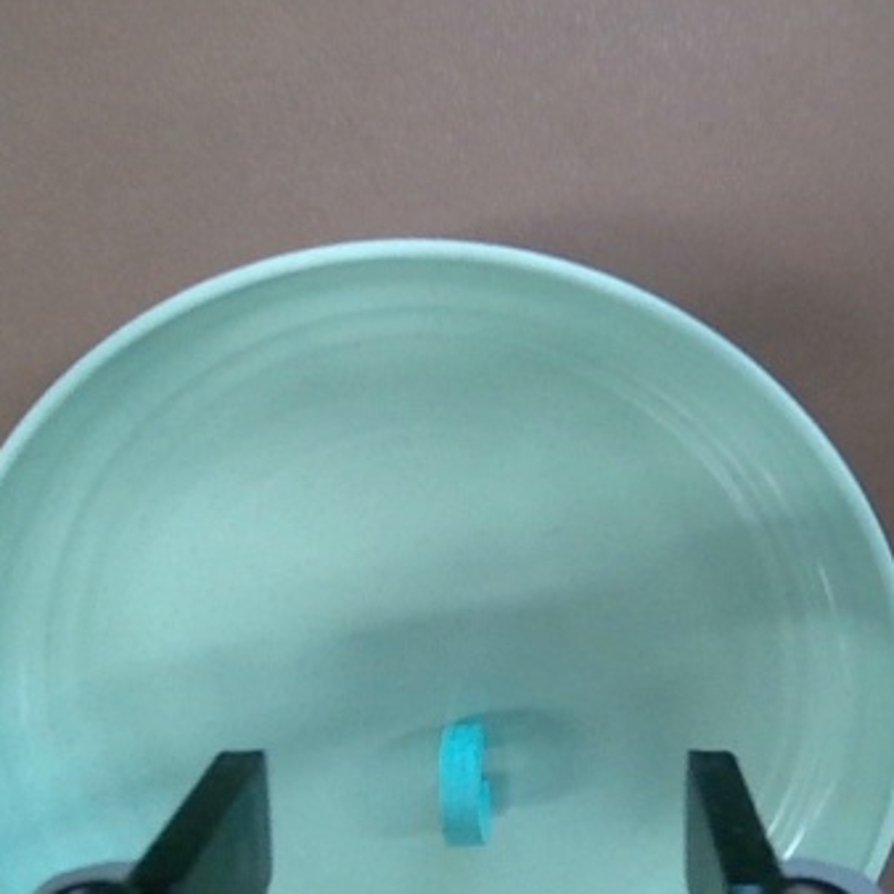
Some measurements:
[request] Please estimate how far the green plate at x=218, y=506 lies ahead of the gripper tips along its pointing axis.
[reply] The fingertips would come level with the green plate at x=218, y=506 after a forward move of 0.054 meters.
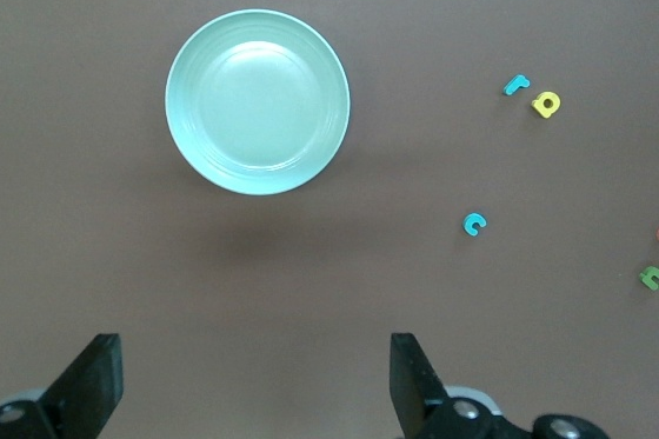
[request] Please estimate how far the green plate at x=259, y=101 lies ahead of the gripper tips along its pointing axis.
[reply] The fingertips would come level with the green plate at x=259, y=101 after a forward move of 0.353 meters.
